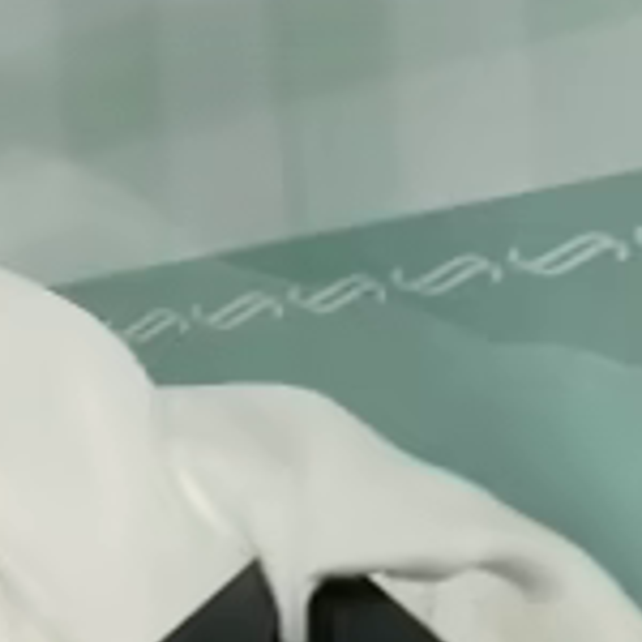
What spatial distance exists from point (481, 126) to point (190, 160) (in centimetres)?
10.0

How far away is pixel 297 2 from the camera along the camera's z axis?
12.63 inches

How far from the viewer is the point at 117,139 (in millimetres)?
348

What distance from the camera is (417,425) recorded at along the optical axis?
0.307 m

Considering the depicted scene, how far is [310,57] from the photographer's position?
1.047 ft

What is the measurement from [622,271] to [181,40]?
6.47 inches

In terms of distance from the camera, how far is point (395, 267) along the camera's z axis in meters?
0.309

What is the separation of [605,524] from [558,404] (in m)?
0.037

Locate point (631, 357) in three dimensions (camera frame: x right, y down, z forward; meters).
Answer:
(0.088, 0.010, 0.282)

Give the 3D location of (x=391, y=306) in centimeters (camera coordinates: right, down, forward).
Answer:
(2.2, -0.5, 30.9)

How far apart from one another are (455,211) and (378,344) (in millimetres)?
47

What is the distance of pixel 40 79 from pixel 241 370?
13.2 cm

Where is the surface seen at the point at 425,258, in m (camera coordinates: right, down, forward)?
(0.032, -0.019, 0.305)

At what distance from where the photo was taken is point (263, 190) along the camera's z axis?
326 millimetres

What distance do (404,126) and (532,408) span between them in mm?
95

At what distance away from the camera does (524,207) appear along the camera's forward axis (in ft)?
0.961

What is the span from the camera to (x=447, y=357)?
303 millimetres

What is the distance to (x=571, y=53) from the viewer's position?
288 mm
